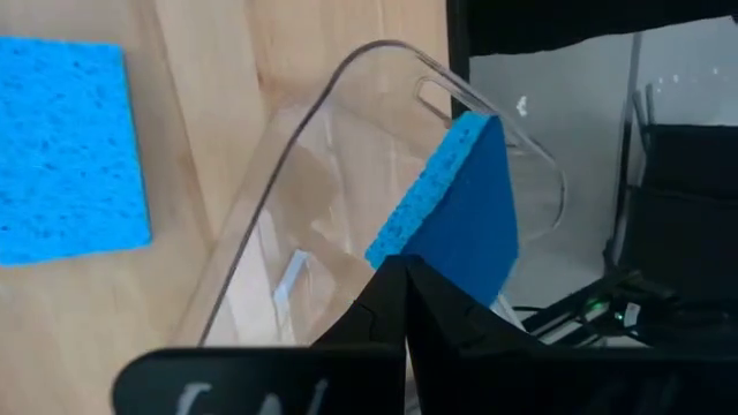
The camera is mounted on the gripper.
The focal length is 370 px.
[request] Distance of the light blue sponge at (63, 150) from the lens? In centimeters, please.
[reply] around 17.7 centimeters
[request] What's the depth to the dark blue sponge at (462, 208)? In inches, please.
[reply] around 4.9 inches
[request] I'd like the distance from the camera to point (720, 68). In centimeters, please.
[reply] around 220.8 centimeters
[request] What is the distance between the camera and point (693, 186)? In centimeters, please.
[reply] around 178.0 centimeters
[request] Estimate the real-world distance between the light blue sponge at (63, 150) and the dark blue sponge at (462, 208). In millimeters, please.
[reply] around 188 millimeters
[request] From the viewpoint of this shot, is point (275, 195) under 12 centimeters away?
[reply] no
